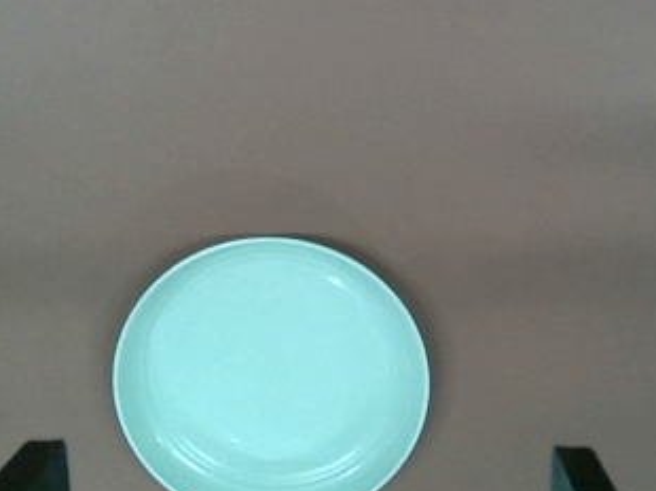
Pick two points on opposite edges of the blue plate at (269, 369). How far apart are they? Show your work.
Physical span ≈ 19.7 cm
Edge pixels: (113, 380), (428, 380)
Span in pixels = 428 - 113 = 315 px
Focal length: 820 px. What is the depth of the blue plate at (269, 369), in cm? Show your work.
Distance from the camera = focal length × physical span / span in pixels = 820 × 19.7 / 315 = 51.3 cm
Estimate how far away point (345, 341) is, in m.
0.527
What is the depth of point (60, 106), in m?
0.495
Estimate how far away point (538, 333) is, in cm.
53.2
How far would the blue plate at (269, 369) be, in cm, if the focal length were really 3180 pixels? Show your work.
Distance from the camera = focal length × physical span / span in pixels = 3180 × 19.7 / 315 = 198.9 cm
